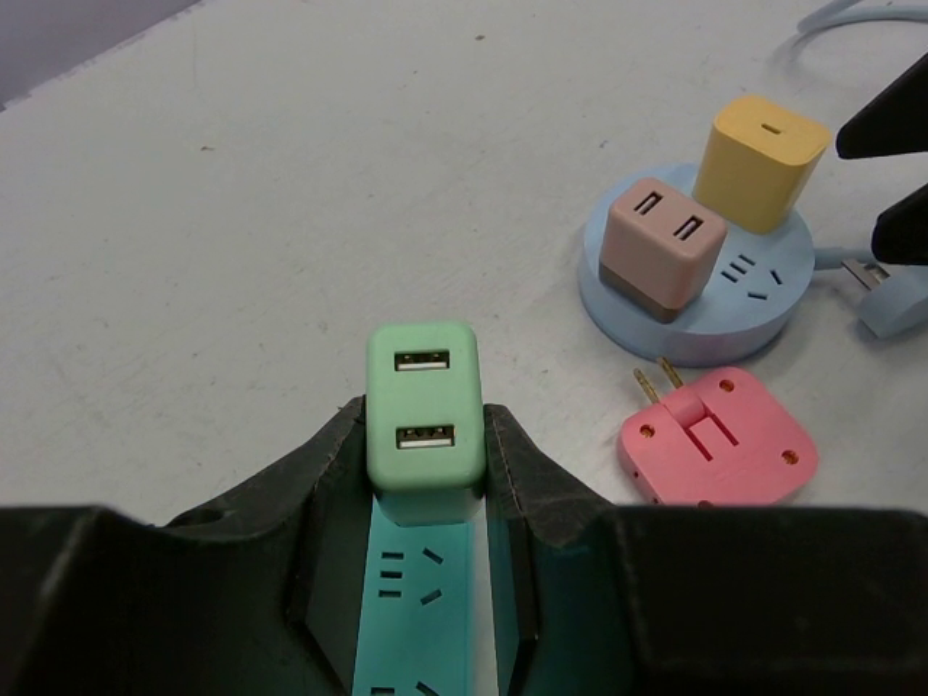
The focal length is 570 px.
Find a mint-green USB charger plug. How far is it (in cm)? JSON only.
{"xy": [427, 456], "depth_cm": 11.8}
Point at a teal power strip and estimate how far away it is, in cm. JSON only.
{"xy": [416, 605], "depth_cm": 19.3}
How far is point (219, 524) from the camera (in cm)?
7.1
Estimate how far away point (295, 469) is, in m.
0.097
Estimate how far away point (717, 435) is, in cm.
22.6
